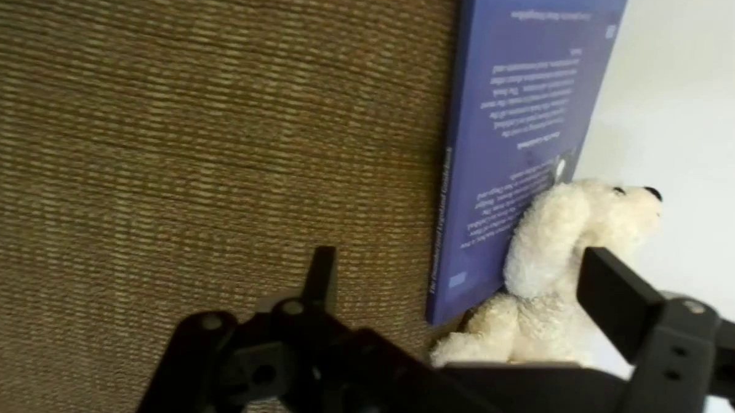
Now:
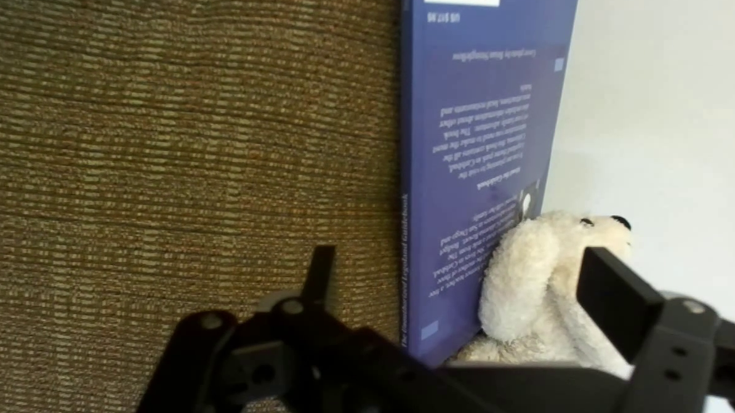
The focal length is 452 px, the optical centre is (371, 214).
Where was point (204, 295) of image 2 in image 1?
[254, 227]
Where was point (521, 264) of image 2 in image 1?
[551, 225]
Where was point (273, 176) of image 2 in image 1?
[325, 120]
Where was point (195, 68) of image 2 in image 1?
[260, 9]
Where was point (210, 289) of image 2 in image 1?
[260, 223]
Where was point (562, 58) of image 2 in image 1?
[615, 25]
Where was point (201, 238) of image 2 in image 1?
[254, 174]
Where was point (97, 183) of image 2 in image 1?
[161, 115]
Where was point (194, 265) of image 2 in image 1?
[246, 199]
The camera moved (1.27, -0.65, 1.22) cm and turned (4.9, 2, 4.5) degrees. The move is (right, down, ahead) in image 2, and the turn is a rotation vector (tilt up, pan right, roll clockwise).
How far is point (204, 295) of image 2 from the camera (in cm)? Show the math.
Same point in image 1: (254, 227)
Lens distortion: small
Without the rotation = (254, 227) rotated by (-4.9, -2, -4.5) degrees = (239, 276)
Disparity in x = 239 - 204 = 35 px
Pixels from centre = 239 - 371 = -132 px
Depth = (focal length · move right - pixels from centre · move ahead) / disparity = (452 · 1.27 - (-132) · 1.22) / 35 = (574.04 - (-161.04)) / 35 = 735.08 / 35 = 21.0 cm
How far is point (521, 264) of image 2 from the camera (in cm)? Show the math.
Same point in image 1: (551, 225)
Lens distortion: small
Without the rotation = (551, 225) rotated by (-4.9, -2, -4.5) degrees = (536, 250)
Disparity in x = 536 - 521 = 15 px
Pixels from centre = 536 - 371 = 165 px
Depth = (focal length · move right - pixels from centre · move ahead) / disparity = (452 · 1.27 - 165 · 1.22) / 15 = (574.04 - 201.3) / 15 = 372.74 / 15 = 24.8 cm
